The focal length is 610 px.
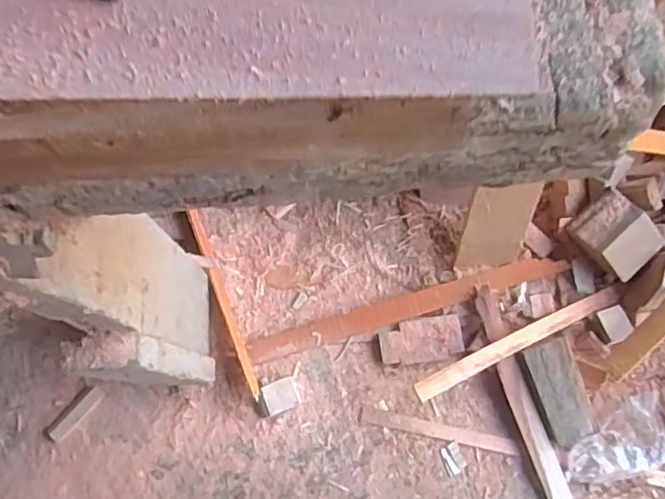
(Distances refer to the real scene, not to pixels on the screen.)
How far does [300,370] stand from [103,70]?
0.696 m

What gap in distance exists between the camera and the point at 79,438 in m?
0.799

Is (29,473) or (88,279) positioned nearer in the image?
(88,279)

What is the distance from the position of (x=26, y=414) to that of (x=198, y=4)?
78.4cm

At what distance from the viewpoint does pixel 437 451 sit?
803 mm

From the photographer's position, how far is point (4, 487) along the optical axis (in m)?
0.781

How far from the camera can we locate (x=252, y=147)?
0.632 ft

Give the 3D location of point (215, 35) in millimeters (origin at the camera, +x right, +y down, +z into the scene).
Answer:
(-31, -57, 162)

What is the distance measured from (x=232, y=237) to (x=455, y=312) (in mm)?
328

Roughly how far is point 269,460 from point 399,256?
1.073 ft

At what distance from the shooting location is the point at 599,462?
2.602ft

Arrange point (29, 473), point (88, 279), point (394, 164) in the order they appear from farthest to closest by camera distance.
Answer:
1. point (29, 473)
2. point (88, 279)
3. point (394, 164)

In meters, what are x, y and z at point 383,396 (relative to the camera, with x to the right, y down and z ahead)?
(0.069, 0.199, 0.823)

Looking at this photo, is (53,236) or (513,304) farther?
(513,304)

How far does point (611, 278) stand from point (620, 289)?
2.6cm

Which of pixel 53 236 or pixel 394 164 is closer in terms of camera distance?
pixel 394 164

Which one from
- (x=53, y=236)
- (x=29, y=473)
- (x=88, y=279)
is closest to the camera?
(x=53, y=236)

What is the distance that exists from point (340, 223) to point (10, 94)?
2.357ft

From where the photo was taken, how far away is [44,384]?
80.7cm

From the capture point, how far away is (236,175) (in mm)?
237

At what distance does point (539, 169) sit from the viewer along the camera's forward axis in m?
0.258

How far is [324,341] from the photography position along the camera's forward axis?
0.829 metres

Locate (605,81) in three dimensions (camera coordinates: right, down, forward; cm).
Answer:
(9.9, -6.1, 22.0)
